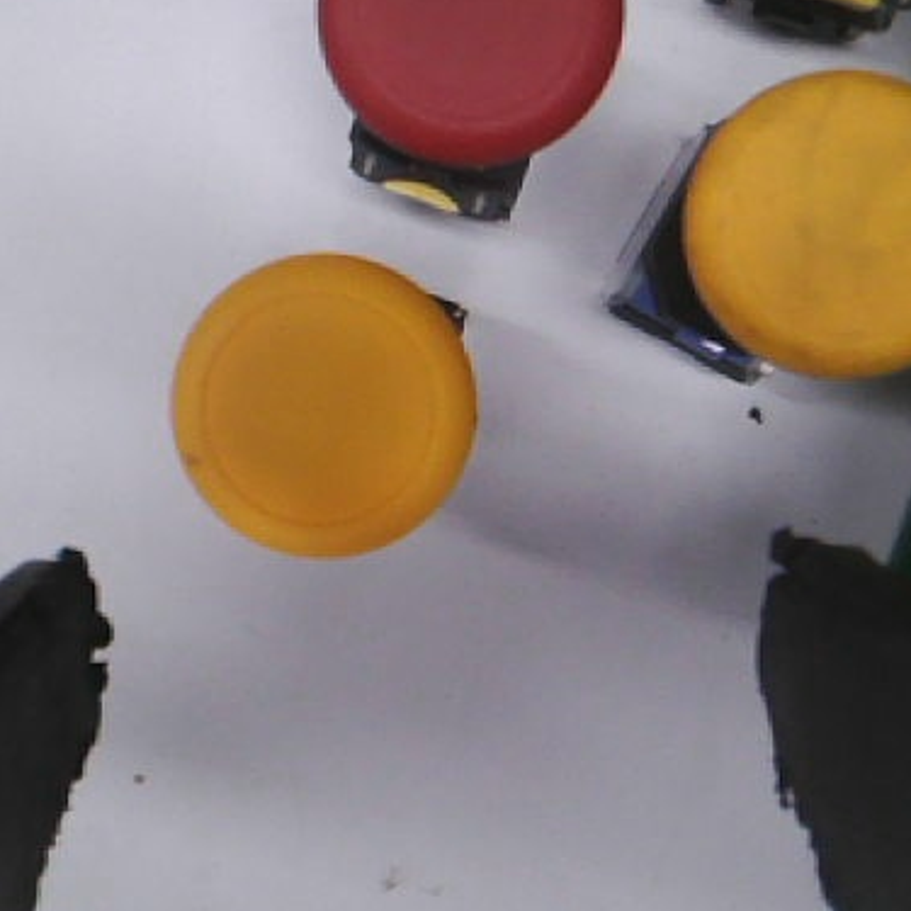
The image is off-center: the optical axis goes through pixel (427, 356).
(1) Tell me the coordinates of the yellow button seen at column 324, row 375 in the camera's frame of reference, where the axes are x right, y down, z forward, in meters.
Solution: [-0.013, 0.002, 0.148]
